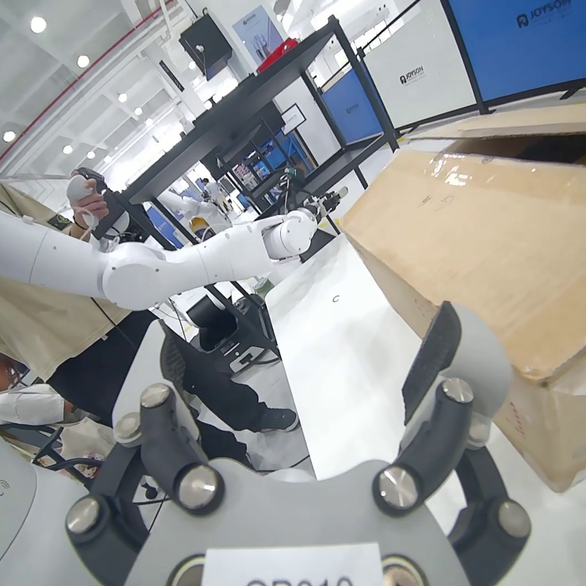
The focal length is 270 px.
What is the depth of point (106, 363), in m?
0.693
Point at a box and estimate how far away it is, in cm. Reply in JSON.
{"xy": [542, 222], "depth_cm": 14.0}
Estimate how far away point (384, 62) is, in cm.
282.7
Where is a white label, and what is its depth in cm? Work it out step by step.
Pixel: (330, 564)
Edge pixels: (205, 564), (381, 564)
Size in pixels = 381 - 205 = 176 px
Physical size: about 3.2 cm
Depth = focal length * physical size / size in pixels = 270 * 3.2 / 176 = 4.9 cm
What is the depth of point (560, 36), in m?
1.533
